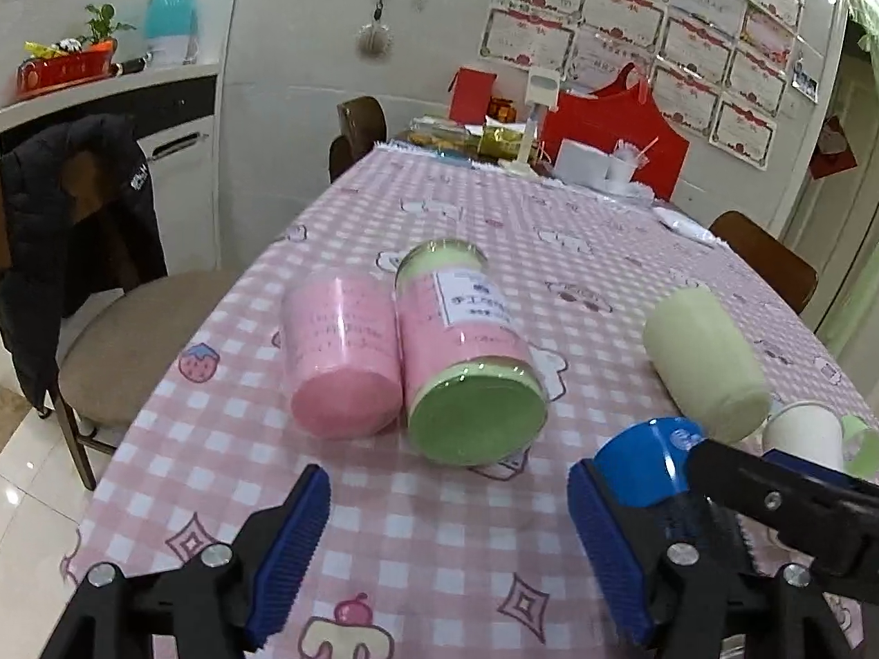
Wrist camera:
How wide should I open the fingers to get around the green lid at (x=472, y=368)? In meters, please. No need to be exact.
roughly 0.06 m
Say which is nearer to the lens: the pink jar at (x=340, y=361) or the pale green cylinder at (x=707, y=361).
The nearer one is the pink jar.
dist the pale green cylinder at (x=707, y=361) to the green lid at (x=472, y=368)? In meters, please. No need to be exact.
Estimated: 0.18 m.
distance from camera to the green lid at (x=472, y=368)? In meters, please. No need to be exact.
I'd say 0.18 m.
